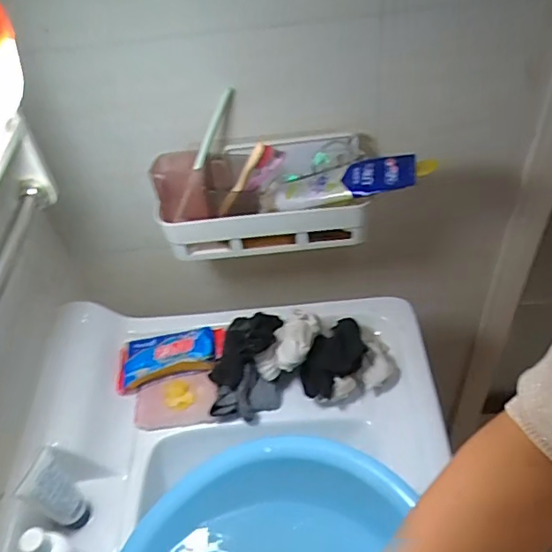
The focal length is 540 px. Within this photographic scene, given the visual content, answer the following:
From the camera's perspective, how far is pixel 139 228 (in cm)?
79.8

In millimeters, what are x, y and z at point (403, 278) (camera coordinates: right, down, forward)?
(204, 4, 865)

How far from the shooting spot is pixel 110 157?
72.2 cm

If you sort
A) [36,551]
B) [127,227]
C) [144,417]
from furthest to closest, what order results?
[127,227] > [144,417] > [36,551]

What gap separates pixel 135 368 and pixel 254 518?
24.6cm

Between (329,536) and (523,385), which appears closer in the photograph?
(523,385)

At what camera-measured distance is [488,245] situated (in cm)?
83.7

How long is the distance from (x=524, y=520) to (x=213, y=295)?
61.5 centimetres

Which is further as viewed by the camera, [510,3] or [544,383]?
[510,3]

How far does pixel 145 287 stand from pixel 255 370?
24.9 centimetres

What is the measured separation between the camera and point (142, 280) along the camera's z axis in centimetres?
83.6

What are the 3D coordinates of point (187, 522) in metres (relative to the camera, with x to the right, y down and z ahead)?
(-0.095, 0.264, 0.578)

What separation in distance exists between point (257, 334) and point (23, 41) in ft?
1.42

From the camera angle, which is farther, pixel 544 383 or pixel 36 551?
pixel 36 551

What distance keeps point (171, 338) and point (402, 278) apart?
14.93 inches

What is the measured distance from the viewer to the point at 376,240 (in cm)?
78.1

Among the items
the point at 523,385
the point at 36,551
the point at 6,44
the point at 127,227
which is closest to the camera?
the point at 6,44

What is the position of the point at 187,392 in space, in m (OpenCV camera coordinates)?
(-0.115, 0.152, 0.702)

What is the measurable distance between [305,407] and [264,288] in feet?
0.80

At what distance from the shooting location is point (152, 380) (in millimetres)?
714

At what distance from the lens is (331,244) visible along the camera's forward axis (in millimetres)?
662

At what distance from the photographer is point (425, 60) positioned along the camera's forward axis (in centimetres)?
57.1

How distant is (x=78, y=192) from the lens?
0.75m
